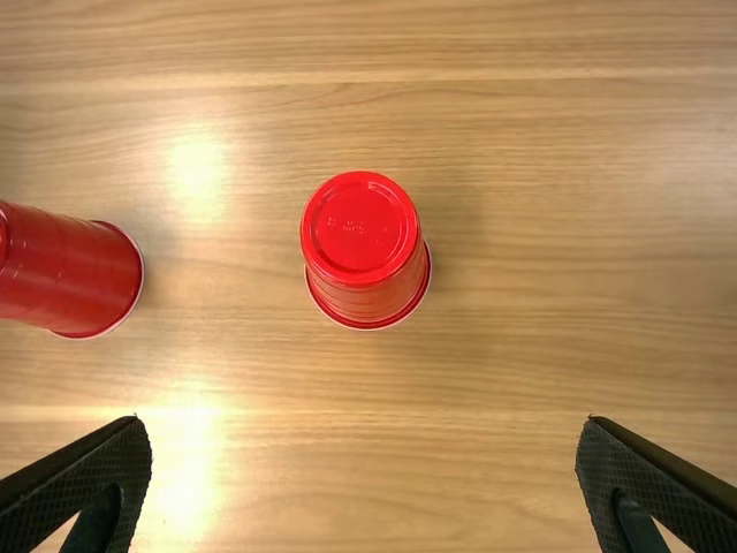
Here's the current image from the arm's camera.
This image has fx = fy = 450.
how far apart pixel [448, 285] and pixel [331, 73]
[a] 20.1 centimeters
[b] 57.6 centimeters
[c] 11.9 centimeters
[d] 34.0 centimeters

[a]

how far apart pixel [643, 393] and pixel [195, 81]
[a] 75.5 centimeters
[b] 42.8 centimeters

[b]

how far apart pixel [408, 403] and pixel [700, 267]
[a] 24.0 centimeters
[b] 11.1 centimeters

[a]

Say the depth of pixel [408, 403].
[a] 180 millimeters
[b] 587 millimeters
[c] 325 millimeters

[c]

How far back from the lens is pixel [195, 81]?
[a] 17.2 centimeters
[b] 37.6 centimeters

[b]

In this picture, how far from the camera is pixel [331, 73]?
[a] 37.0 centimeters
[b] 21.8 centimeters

[a]

